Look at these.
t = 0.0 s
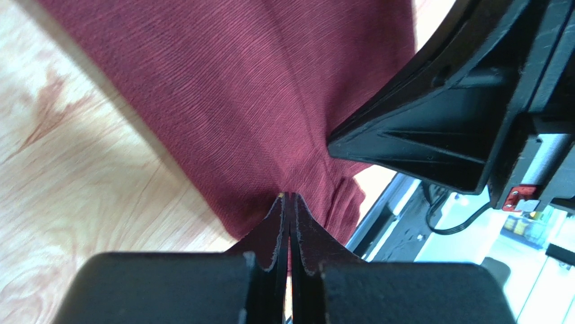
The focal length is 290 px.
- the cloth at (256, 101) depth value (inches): 5.4
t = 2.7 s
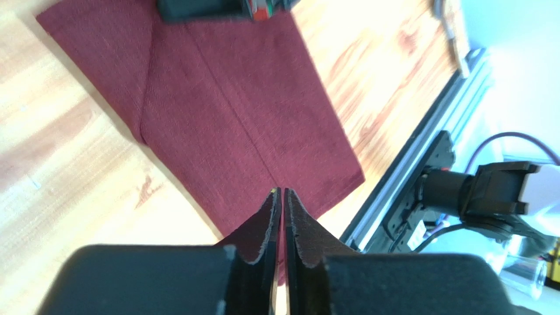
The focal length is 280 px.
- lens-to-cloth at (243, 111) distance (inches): 9.5
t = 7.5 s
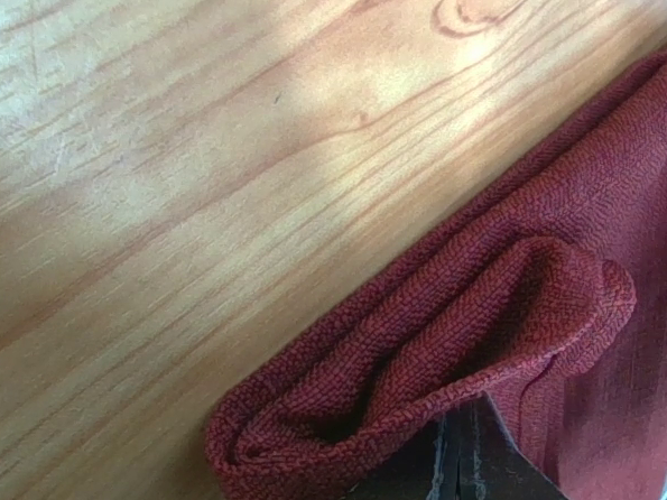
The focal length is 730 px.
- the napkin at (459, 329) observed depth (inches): 5.1
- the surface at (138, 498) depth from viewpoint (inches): 4.0
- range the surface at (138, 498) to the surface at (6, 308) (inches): 1.4
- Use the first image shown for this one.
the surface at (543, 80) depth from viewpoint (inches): 3.7
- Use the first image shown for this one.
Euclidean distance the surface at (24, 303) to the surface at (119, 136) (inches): 2.7
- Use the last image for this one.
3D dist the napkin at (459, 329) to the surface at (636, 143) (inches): 2.6
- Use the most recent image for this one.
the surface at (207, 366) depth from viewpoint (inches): 4.1
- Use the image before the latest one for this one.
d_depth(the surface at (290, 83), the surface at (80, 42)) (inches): 3.8
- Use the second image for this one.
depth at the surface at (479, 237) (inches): 24.9
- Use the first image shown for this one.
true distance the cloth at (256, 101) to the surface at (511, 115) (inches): 4.0
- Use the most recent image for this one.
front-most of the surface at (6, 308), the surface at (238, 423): surface at (6, 308)
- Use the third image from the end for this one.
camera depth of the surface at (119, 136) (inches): 4.2
